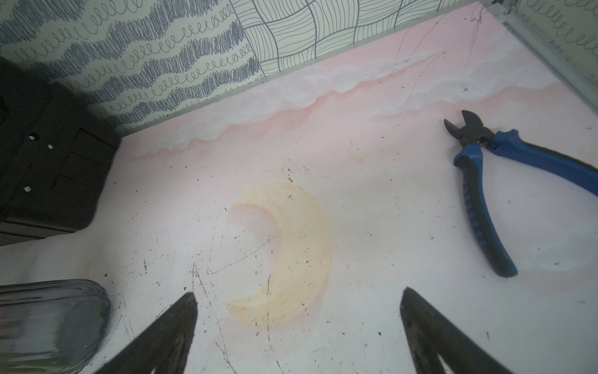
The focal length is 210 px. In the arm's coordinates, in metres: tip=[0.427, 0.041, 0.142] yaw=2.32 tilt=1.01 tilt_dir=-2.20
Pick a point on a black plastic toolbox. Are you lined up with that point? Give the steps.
Black plastic toolbox: at (59, 147)
Going straight down, the gripper lands at: (333, 307)
Error right in the image ≈ -0.385 m
Error up in the image ≈ 0.191 m
Image right, in the arm's axes = (cos(yaw), sin(yaw)) = (cos(2.32), sin(2.32)) = (-0.681, 0.732)
Image up, in the arm's axes = (-sin(yaw), cos(yaw)) = (-0.732, -0.681)
Move = error right × image right + error up × image up = -0.385 × (-0.681, 0.732) + 0.191 × (-0.732, -0.681) = (0.122, -0.412) m
New position = tip + move = (0.427, 0.041) + (0.122, -0.412) = (0.549, -0.371) m
Distance to move = √(0.122² + (-0.412)²) = 0.430 m
Lined up (within 0.02 m)? 0.430 ≥ 0.02, so no
